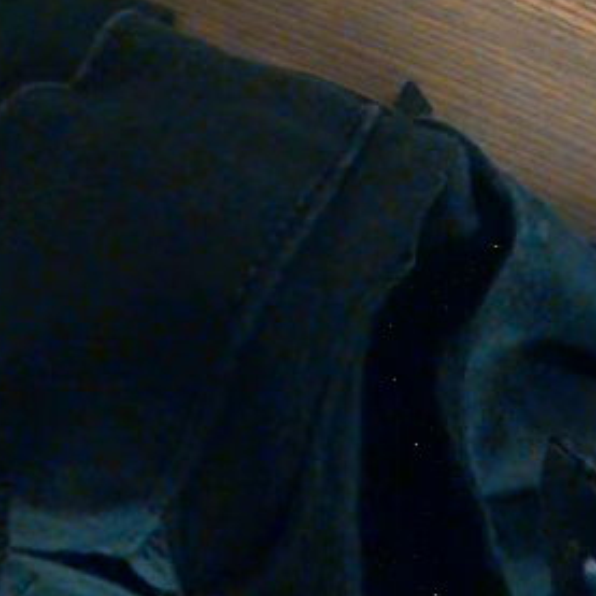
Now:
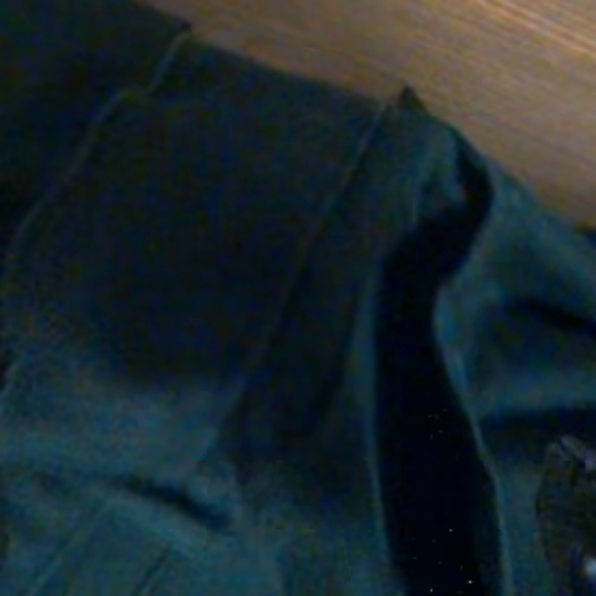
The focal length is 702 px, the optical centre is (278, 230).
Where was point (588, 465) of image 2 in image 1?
on the gripper
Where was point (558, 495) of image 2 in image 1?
on the gripper
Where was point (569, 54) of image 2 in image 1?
out of view
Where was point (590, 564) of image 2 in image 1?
on the gripper
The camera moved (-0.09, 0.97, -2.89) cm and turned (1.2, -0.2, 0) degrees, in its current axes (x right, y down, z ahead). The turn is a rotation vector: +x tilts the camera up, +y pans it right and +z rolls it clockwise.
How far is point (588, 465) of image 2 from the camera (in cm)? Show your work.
Same point in image 1: it moves with the camera, so can't triangulate
Depth ≈ 8.2 cm
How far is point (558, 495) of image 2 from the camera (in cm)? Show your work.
Same point in image 1: it moves with the camera, so can't triangulate
Depth ≈ 9.0 cm
